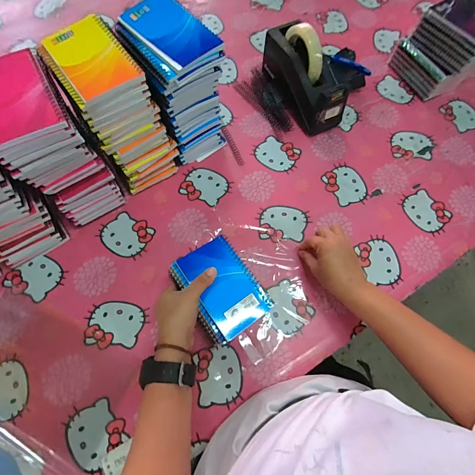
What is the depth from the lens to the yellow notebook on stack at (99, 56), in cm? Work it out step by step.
Opposite edges: (66, 26), (113, 89)
Physical size across the view ≈ 10.1 cm
Size in the image = √((113 - 66)² + (89 - 26)²) = 79 px
Focal length ≈ 290 px
Depth = focal length × physical size / size in the image = 290 × 10.1 / 79 = 37.1 cm
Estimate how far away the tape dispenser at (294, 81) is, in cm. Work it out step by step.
Opposite edges: (271, 28), (337, 126)
Physical size across the view ≈ 22.6 cm
Size in the image = √((337 - 271)² + (126 - 28)²) = 118 px
Depth = focal length × physical size / size in the image = 290 × 22.6 / 118 = 55.5 cm
